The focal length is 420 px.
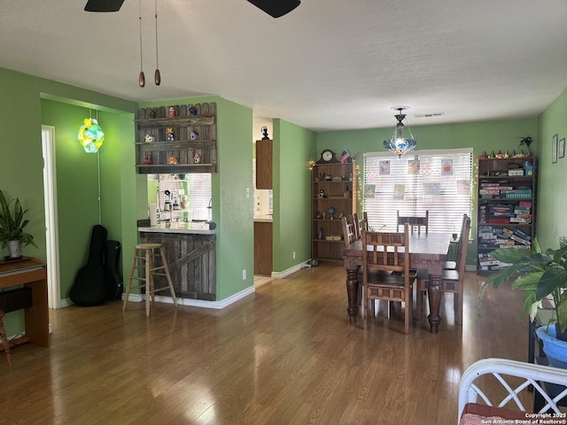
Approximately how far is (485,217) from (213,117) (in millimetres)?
4532

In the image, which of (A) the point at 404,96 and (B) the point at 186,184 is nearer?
(A) the point at 404,96

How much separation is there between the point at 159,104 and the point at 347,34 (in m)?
2.88

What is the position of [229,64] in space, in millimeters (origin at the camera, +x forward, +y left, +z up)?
(3516, 446, 1234)

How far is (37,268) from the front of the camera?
11.7ft

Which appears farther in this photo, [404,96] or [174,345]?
[404,96]

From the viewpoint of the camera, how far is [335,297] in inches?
208

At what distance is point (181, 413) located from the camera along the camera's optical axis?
255cm

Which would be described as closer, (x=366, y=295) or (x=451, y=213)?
(x=366, y=295)

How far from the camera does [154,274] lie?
474 centimetres

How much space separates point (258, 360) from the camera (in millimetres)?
3332

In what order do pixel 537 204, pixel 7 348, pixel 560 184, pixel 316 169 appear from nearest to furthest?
pixel 7 348, pixel 560 184, pixel 537 204, pixel 316 169

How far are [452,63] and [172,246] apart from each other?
351cm

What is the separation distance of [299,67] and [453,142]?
13.8 ft

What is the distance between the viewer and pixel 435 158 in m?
7.01

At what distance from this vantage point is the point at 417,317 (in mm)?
4383

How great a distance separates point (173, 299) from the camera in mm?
4922

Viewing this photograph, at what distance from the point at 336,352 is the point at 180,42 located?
268cm

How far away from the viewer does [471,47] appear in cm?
311

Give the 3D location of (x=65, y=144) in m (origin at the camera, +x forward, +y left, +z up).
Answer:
(4.88, 2.52, 0.78)

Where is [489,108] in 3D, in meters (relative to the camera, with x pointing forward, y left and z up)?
(5.58, -2.72, 1.37)

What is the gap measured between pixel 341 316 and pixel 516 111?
3828mm

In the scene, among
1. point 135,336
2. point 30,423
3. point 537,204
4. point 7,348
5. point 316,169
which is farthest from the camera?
point 316,169
